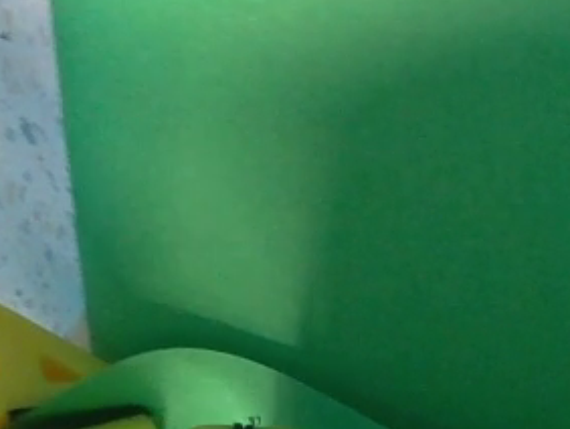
[request] Find the depth of the surface at (x=73, y=427). (in metres) Round it.
[reply] 0.11 meters.
[request] Find the depth of the surface at (x=136, y=280). (in metres) Round it.
[reply] 0.12 meters.
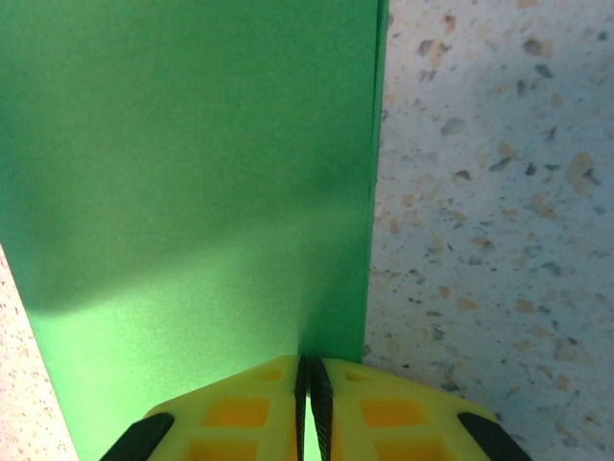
[request] Find the depth of the surface at (x=74, y=252). (in metres) Round it.
[reply] 0.14 meters.
[request] Find the depth of the surface at (x=515, y=321). (in metres) Round it.
[reply] 0.07 meters.
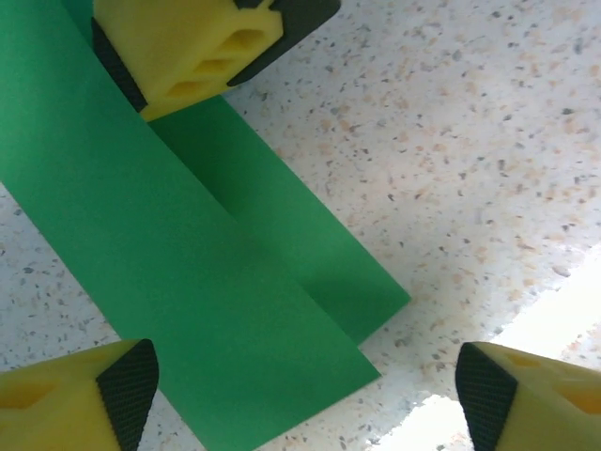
[request] Find the depth of the surface at (x=149, y=41). (in metres) Round it.
[reply] 0.08 meters.
[request] Find the depth of the surface at (x=317, y=236). (in metres) Round it.
[reply] 0.13 meters.
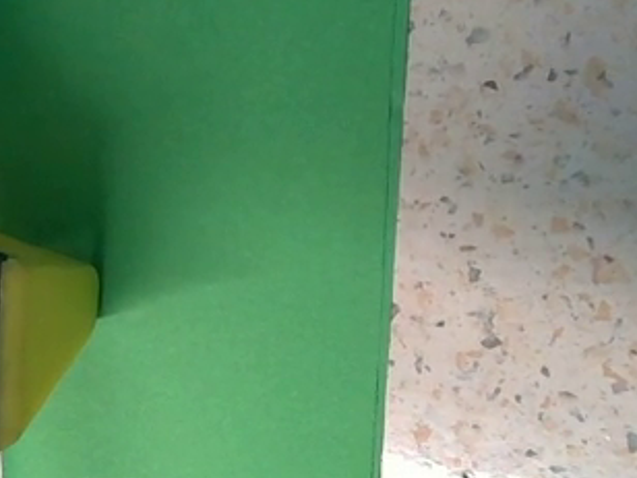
[request] Find the depth of the surface at (x=509, y=166). (in metres) Round it.
[reply] 0.13 meters.
[request] Find the depth of the surface at (x=305, y=216). (in metres) Round it.
[reply] 0.15 meters.
